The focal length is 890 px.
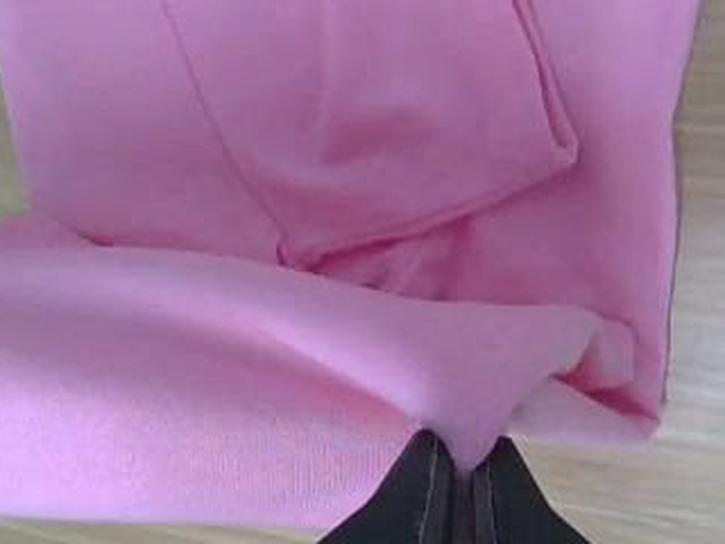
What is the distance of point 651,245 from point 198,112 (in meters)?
0.150

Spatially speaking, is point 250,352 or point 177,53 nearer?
point 250,352

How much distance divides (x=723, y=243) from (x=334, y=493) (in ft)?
0.499

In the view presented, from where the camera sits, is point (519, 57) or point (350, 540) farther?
point (519, 57)

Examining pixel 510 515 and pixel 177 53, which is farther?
pixel 177 53

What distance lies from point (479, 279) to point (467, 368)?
129mm

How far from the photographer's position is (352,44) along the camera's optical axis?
0.266 meters

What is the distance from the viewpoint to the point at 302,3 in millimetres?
272

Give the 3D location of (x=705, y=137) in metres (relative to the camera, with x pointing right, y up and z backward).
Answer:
(0.096, 0.038, -0.242)

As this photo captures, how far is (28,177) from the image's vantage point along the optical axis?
0.335 metres

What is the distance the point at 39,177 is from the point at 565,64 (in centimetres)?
19.3

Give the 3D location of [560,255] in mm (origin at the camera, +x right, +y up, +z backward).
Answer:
(58, 5, -256)

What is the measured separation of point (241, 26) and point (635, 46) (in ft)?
0.393

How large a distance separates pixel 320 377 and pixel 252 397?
0.040 feet

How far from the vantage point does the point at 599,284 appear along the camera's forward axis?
253mm

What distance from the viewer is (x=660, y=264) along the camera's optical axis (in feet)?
0.815

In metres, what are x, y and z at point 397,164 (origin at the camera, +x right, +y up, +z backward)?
(0.011, 0.032, -0.271)

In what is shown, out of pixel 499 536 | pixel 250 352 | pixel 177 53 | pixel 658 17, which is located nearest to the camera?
pixel 499 536

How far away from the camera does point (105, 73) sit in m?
0.311

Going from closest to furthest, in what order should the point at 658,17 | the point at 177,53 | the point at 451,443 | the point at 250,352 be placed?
the point at 451,443 < the point at 250,352 < the point at 658,17 < the point at 177,53

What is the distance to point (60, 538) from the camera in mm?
412

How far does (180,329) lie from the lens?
0.561ft

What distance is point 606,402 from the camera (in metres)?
0.262
